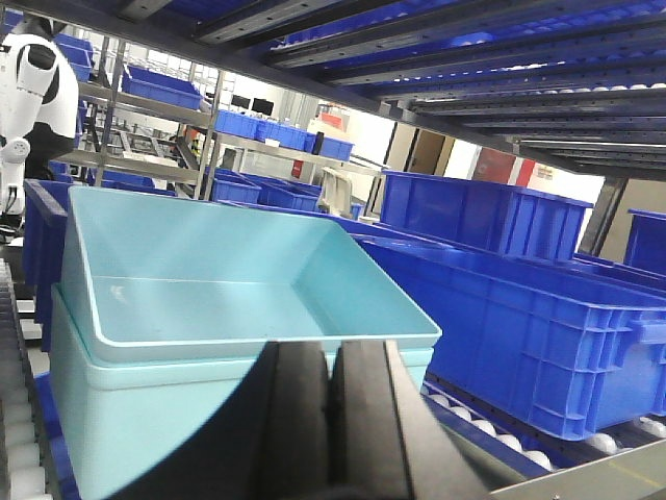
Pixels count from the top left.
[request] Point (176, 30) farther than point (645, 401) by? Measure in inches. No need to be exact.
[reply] 9 inches
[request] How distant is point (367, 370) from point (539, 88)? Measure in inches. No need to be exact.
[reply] 37 inches
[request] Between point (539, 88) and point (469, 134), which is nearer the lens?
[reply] point (539, 88)
